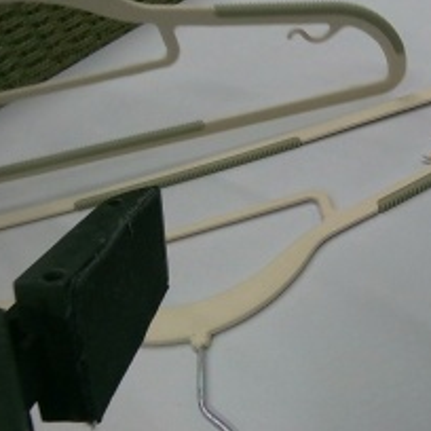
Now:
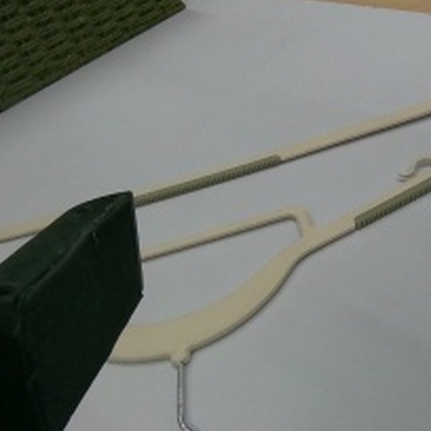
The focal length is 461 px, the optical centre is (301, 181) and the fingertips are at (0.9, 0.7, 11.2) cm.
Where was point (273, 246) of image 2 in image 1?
[294, 229]
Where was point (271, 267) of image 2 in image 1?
[292, 250]
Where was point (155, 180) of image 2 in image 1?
[175, 162]
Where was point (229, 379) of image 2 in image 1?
[249, 363]
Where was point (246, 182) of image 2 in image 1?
[267, 164]
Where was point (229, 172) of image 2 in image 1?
[249, 153]
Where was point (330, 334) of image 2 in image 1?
[352, 320]
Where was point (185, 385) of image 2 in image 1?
[205, 369]
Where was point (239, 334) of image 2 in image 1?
[259, 319]
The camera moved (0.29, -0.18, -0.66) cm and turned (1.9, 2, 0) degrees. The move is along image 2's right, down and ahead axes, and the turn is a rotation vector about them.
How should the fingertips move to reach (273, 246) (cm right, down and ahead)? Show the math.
Same point in image 1: (294, 229)
Lens distortion: small
Corrected for the turn = (294, 229) rotated by (-1.9, -2, 0) degrees = (278, 245)
Disparity in x = 278 − 273 = 5 px, too small to triangulate
Depth by eye ≈ 24.8 cm
Right of the camera = (x − centre x) × depth / focal length = (273 − 301) × 24.8 / 461 = -1.5 cm
Down from the camera = (y − centre y) × depth / focal length = (246 − 181) × 24.8 / 461 = 3.5 cm
From the fingertips = (right, down, depth) − fingertips = (-1.5, 3.5, 24.8) − (0.9, 0.7, 11.2) = (-2.4, 2.8, 13.6) cm
Between the fingers? no
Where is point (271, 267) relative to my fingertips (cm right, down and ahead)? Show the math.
Same point in image 1: (292, 250)
Lens distortion: small
Corrected for the turn = (292, 250) rotated by (-1.9, -2, 0) degrees = (276, 266)
Disparity in x = 276 − 271 = 5 px, too small to triangulate
Depth by eye ≈ 23.5 cm
Right of the camera = (x − centre x) × depth / focal length = (271 − 301) × 23.5 / 461 = -1.5 cm
Down from the camera = (y − centre y) × depth / focal length = (267 − 181) × 23.5 / 461 = 4.4 cm
From the fingertips = (right, down, depth) − fingertips = (-1.5, 4.4, 23.5) − (0.9, 0.7, 11.2) = (-2.4, 3.7, 12.3) cm
Between the fingers? no
